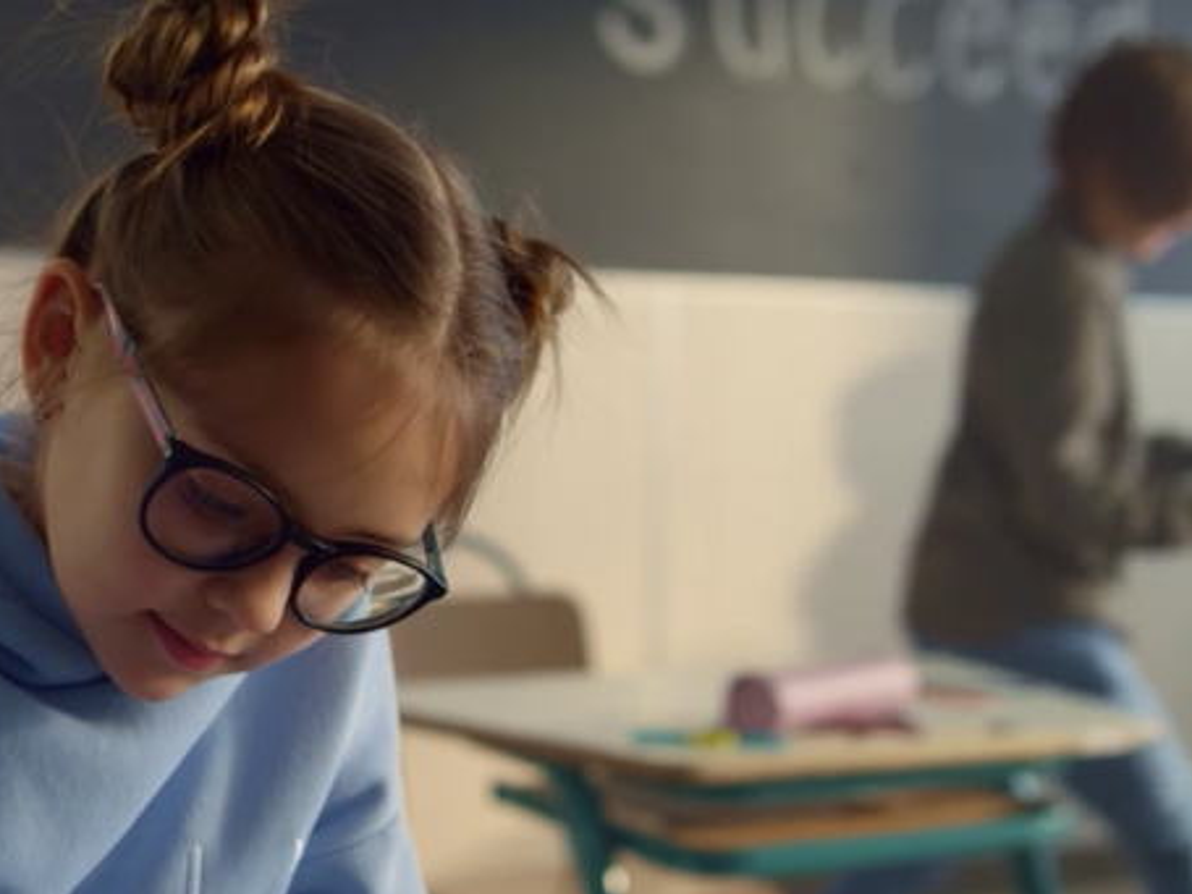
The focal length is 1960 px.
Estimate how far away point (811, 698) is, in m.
1.96
